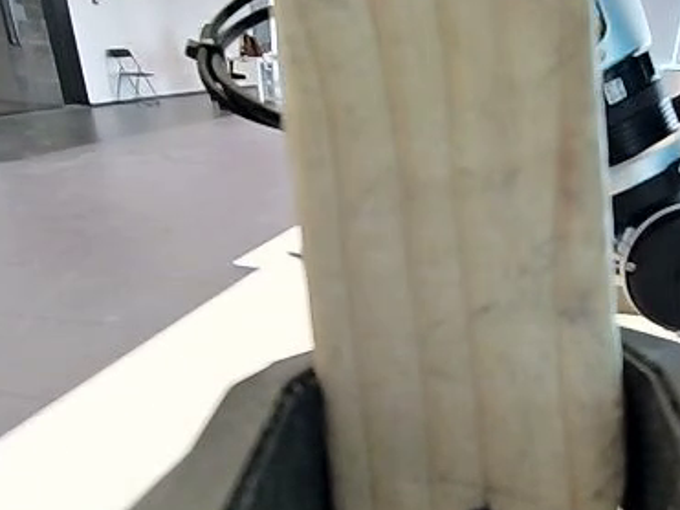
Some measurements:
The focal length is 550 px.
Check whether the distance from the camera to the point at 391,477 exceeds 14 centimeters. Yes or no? no
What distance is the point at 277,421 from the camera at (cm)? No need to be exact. 7 centimeters
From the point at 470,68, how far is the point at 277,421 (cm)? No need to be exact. 5 centimeters
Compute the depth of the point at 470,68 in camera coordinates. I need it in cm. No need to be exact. 7 centimeters
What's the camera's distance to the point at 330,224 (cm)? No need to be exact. 8 centimeters
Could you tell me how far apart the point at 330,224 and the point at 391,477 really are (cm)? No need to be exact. 4 centimeters
